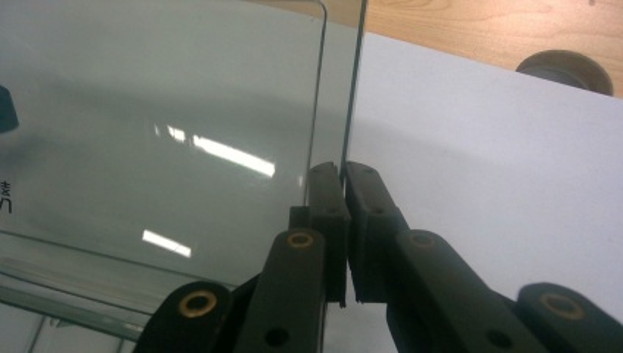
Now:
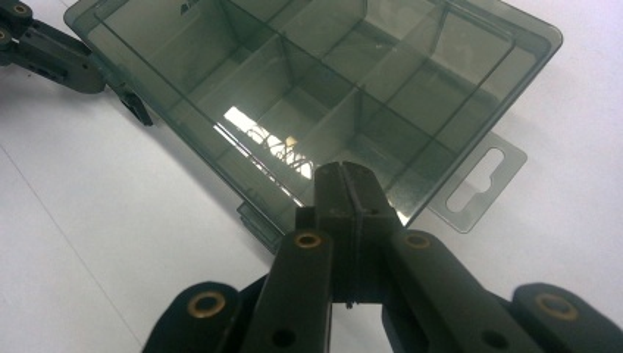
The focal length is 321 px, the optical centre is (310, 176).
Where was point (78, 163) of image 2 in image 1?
out of view
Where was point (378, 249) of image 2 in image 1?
on the gripper
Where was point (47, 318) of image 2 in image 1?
out of view
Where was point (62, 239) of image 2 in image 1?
out of view
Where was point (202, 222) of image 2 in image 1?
out of view
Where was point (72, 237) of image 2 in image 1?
out of view
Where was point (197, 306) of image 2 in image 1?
on the gripper
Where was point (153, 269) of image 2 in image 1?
out of view
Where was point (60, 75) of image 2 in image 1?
moved
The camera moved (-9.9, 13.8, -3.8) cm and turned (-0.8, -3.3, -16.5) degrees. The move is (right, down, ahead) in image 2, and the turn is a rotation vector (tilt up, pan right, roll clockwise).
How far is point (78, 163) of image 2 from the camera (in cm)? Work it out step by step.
Same point in image 1: out of view, so can't triangulate
Depth by eye ≈ 19.1 cm
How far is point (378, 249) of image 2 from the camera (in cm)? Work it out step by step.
Same point in image 1: it moves with the camera, so can't triangulate
Depth by eye ≈ 7.8 cm
